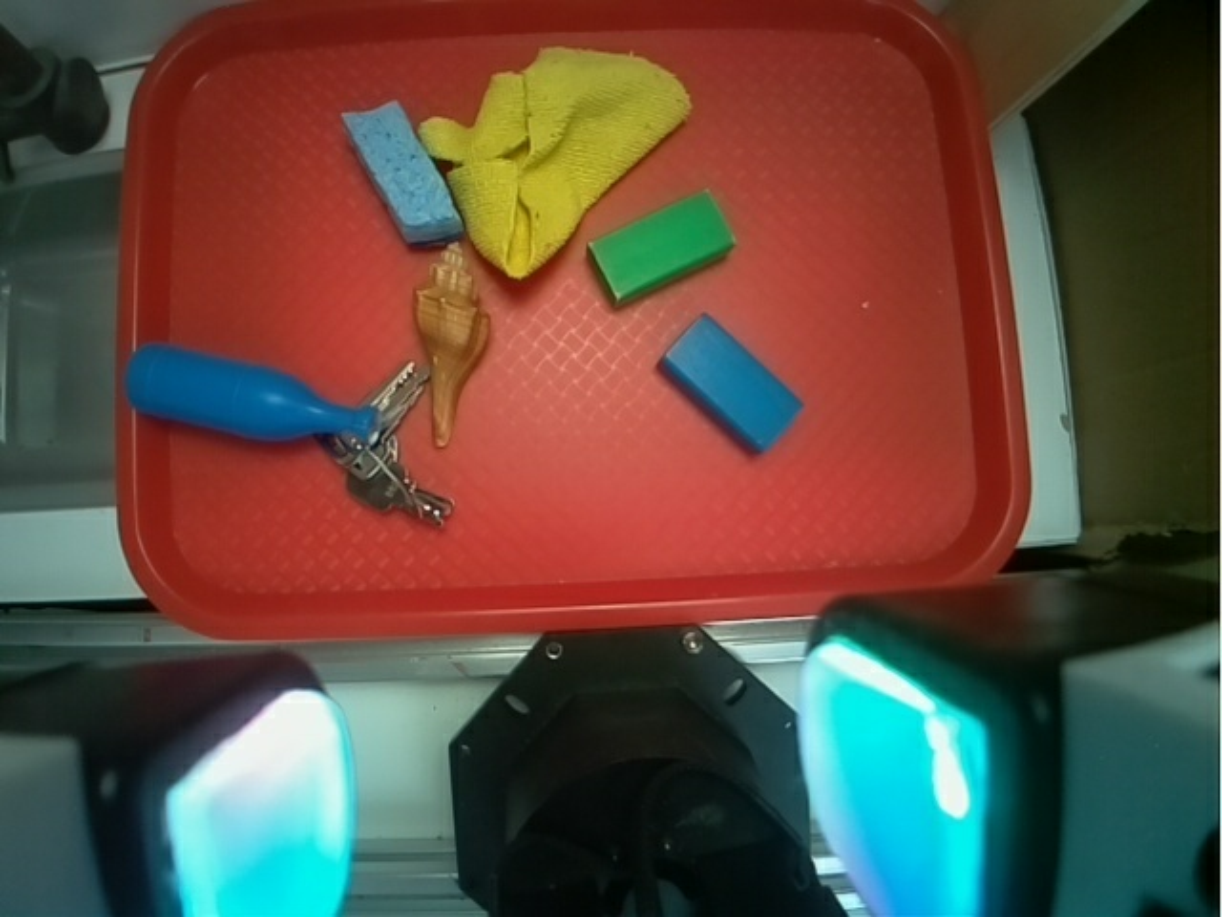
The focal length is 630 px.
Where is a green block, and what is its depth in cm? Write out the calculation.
Pixel: (659, 247)
Edge pixels: (599, 276), (724, 218)
Apparent size = √((724 − 599)² + (276 − 218)²) = 138 px
Real size ≈ 6.1 cm
Distance from the camera = focal length × real size ÷ apparent size = 630 × 6.1 ÷ 138 = 27.8 cm
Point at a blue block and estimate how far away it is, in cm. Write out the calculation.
Pixel: (732, 383)
Edge pixels: (681, 337), (784, 434)
Apparent size = √((784 − 681)² + (434 − 337)²) = 141 px
Real size ≈ 6.3 cm
Distance from the camera = focal length × real size ÷ apparent size = 630 × 6.3 ÷ 141 = 28.1 cm
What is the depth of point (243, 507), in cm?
28.4
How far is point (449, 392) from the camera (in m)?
0.281
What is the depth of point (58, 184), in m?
0.290
